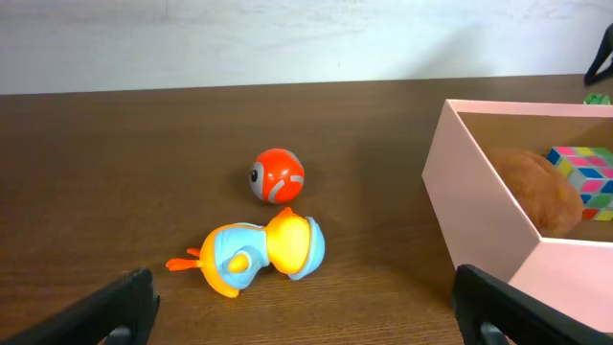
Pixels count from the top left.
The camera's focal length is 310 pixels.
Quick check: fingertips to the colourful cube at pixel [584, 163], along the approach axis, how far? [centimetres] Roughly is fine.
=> 21 cm
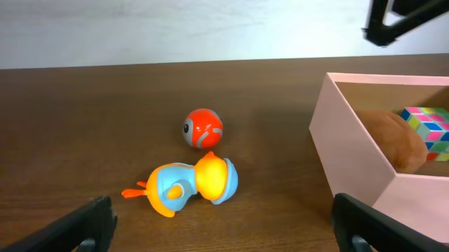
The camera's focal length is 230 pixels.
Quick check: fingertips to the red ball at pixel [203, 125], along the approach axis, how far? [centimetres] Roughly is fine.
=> 21 cm
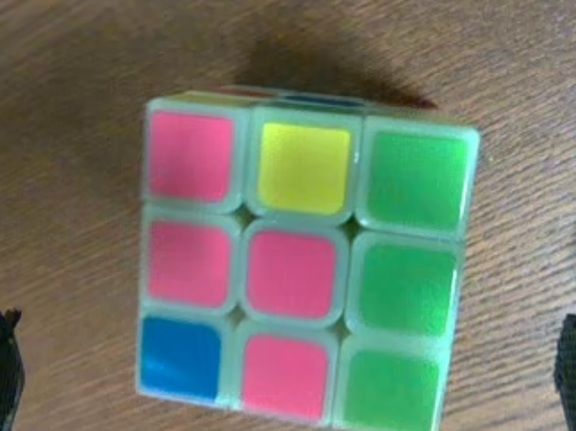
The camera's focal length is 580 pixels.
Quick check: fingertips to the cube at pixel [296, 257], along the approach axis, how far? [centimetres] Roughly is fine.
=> 1 cm
